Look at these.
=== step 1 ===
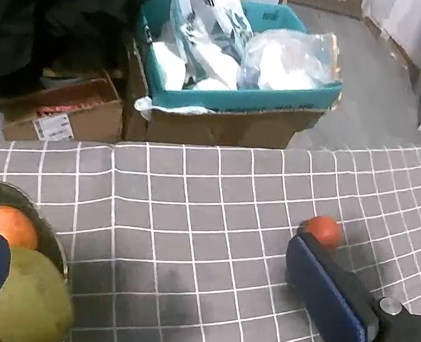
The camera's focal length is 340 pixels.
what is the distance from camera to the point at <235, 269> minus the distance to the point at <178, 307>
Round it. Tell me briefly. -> By about 5 centimetres.
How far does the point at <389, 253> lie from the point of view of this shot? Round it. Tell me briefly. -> Around 40 centimetres.
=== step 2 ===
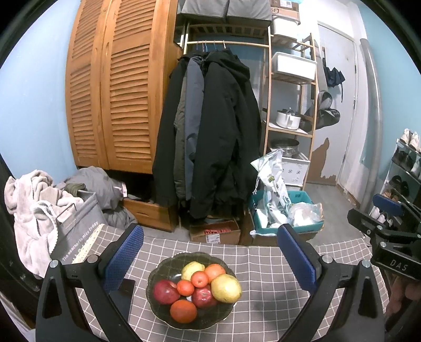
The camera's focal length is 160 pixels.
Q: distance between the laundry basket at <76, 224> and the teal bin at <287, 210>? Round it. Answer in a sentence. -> My estimate is 88 centimetres.
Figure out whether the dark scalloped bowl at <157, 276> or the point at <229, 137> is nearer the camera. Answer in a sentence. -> The dark scalloped bowl at <157, 276> is nearer the lens.
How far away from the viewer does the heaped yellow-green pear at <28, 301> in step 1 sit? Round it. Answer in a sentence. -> It's 18 centimetres away.
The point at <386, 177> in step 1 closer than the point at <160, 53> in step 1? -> Yes.
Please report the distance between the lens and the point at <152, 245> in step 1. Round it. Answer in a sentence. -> Its depth is about 32 centimetres.
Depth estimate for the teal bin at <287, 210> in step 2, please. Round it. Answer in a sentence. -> Its depth is about 68 centimetres.
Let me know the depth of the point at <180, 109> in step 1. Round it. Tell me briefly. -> Close to 51 centimetres.
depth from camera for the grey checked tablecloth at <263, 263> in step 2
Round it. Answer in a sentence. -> That's 44 centimetres.
